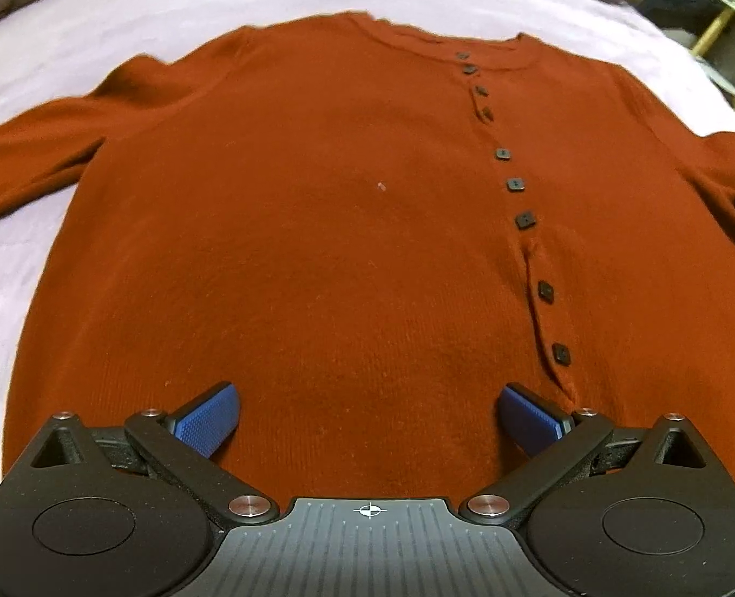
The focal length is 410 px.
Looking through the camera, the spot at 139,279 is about 16.6cm away.
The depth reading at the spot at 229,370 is 15.3cm.
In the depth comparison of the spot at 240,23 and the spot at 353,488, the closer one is the spot at 353,488.
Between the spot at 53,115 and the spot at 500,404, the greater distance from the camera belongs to the spot at 53,115.
